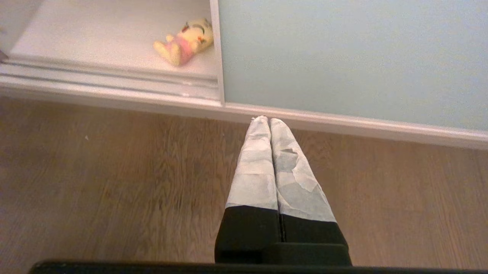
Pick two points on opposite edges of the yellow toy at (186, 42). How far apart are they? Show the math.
Actual span ≈ 8.0 cm
Endpoints: (179, 31), (195, 56)
Span in the image = √((195 − 179)² + (56 − 31)²) = 30 px
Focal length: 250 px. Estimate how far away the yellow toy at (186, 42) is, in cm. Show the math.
Depth = focal length × actual span / span in the image = 250 × 8.0 / 30 = 66.7 cm
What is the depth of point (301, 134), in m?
0.741
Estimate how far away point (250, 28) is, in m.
0.443
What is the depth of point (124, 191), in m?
0.656
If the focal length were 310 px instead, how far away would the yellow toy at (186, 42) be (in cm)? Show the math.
Depth = focal length × actual span / span in the image = 310 × 8.0 / 30 = 82.7 cm
